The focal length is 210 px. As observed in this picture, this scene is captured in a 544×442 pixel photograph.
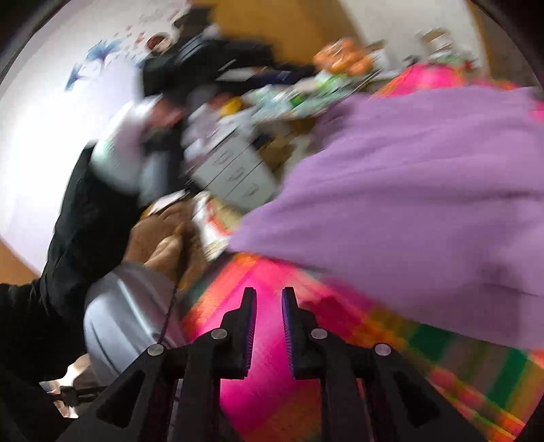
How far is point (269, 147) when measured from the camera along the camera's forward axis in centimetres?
153.2

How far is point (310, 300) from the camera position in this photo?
0.510ft

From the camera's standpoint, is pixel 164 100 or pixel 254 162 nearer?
pixel 164 100

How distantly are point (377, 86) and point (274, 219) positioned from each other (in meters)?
1.545

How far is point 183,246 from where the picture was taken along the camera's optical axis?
787 mm

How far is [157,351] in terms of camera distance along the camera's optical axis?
0.204 feet

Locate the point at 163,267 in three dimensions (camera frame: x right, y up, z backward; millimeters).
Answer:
(-389, -103, -688)

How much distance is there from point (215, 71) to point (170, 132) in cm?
7.3

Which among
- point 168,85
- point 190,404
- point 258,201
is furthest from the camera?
point 258,201

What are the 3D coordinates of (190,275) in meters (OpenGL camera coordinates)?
(-0.297, -0.136, -0.732)

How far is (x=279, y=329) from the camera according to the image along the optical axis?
15.5cm

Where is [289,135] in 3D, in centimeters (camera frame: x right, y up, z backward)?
(16.3, 89.7, -163.9)

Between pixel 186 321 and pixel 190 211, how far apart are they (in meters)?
0.868

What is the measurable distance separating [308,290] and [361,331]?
2.15 inches

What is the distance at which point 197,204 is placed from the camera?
41.83 inches

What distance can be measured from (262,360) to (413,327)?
11.4 cm

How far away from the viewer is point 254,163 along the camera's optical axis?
1283mm

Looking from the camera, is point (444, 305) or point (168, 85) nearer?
point (444, 305)

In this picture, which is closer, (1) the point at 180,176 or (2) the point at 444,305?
(2) the point at 444,305

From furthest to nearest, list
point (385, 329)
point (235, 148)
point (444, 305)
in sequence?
point (235, 148) > point (385, 329) > point (444, 305)

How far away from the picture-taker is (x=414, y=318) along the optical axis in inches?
4.08

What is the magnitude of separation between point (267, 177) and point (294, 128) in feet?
2.646

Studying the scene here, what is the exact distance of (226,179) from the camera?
1.216 m
